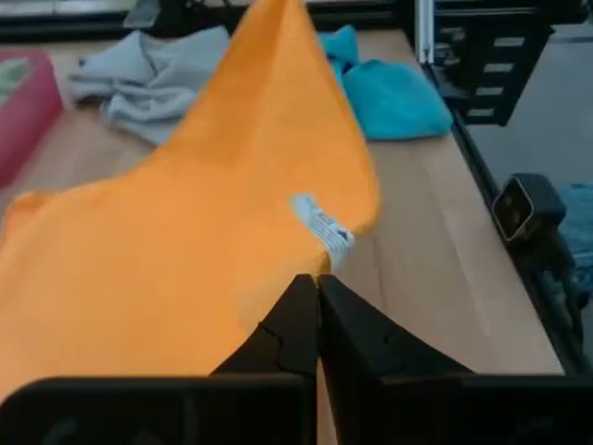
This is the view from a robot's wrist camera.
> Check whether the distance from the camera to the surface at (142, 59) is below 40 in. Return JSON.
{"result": true}
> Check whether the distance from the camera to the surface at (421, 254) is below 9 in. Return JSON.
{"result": false}
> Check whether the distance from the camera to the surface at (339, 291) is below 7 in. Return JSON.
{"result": true}
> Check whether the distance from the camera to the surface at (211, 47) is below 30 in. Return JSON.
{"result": true}
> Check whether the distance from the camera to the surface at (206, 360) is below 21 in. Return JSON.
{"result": true}
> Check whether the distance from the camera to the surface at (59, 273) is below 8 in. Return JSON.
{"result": false}
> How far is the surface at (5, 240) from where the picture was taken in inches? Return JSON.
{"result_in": 13.3}
